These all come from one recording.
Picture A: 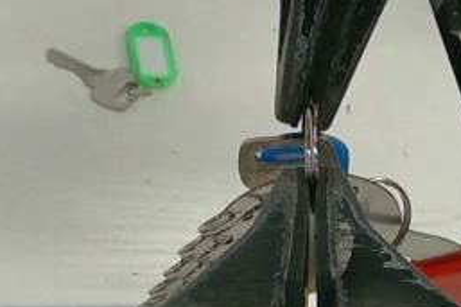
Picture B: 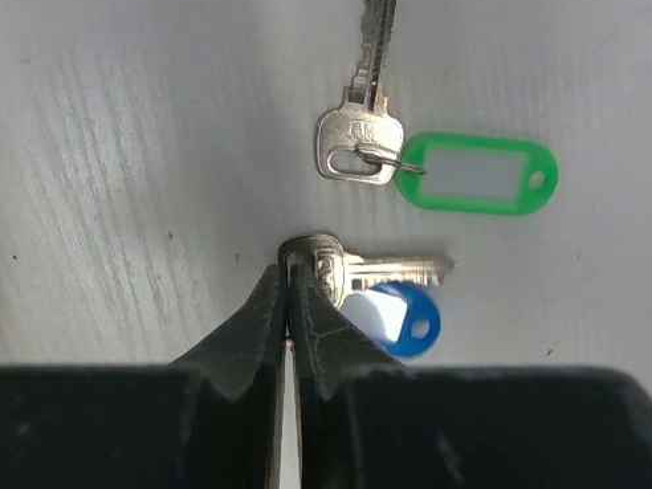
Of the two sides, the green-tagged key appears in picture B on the right.
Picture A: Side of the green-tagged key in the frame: left.
